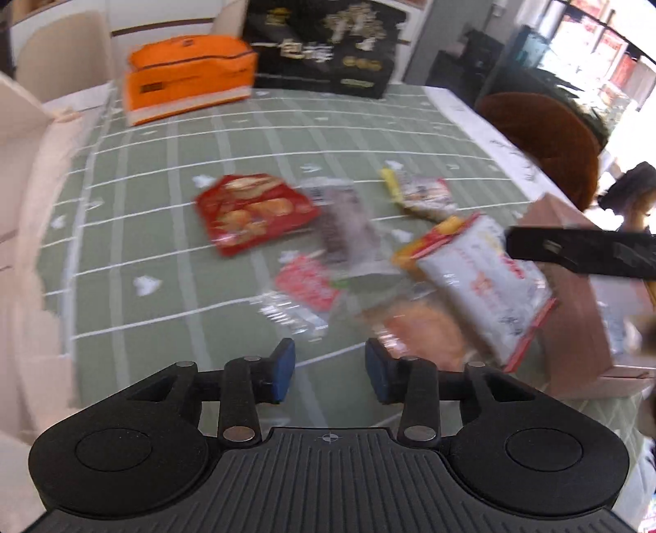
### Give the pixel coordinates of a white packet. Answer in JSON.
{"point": [480, 283]}

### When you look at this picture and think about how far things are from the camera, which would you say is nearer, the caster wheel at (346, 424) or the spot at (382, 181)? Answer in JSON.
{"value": null}

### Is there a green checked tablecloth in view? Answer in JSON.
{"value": true}

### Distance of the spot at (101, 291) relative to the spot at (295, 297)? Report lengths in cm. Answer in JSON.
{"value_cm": 13.3}

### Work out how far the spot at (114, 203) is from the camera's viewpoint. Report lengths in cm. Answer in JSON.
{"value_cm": 20.3}

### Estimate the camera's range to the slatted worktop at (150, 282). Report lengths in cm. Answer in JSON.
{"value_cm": null}

